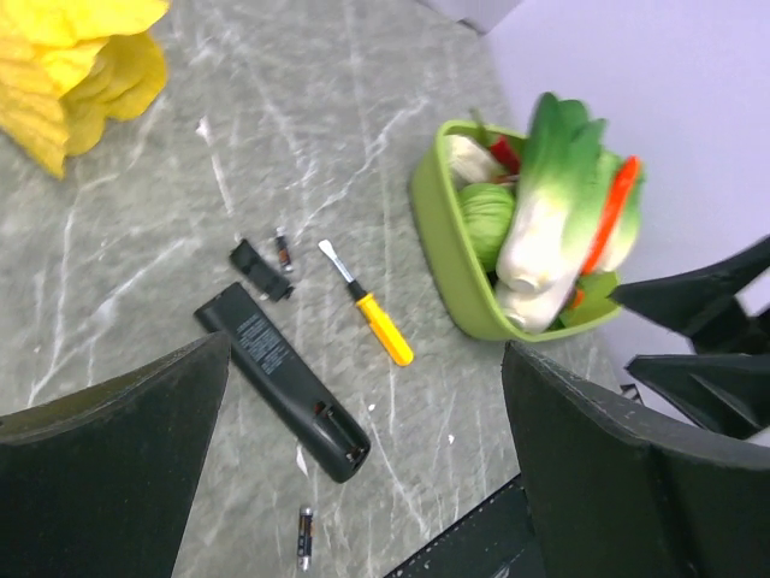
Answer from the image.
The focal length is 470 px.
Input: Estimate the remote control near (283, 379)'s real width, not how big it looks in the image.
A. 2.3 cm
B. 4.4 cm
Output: B.
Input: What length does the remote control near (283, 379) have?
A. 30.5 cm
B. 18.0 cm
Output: B.
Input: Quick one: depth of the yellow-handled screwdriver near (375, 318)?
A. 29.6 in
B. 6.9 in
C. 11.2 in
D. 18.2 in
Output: D.
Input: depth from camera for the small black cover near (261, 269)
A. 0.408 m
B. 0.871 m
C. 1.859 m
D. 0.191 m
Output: A.
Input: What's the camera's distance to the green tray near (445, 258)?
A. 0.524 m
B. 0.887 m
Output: A.
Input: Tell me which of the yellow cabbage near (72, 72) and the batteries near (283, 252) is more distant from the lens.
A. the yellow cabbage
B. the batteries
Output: B.
